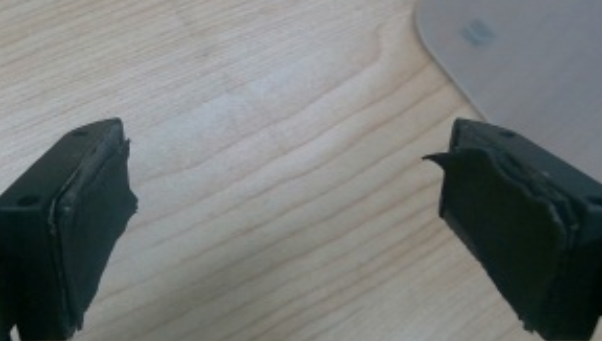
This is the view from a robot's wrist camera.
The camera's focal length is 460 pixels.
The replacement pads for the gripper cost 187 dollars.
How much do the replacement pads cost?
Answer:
187 dollars
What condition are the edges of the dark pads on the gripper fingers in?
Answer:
The edges of the pads are torn and ragged.
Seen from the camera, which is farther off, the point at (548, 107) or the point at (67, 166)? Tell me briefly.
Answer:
The point at (548, 107), I'd say.
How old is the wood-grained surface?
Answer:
Can't tell from the photo.
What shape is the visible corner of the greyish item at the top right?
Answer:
The corner is rounded.
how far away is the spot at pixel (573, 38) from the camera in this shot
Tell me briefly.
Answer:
It's roughly 151 millimeters from the lens.
